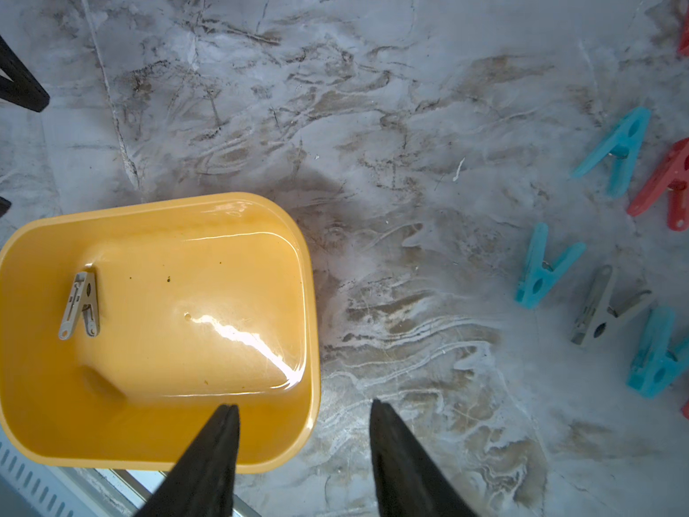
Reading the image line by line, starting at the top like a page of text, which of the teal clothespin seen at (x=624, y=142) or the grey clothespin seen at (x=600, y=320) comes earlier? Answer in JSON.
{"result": "the teal clothespin"}
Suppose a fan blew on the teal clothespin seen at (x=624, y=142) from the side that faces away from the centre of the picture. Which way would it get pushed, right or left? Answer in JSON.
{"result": "left"}
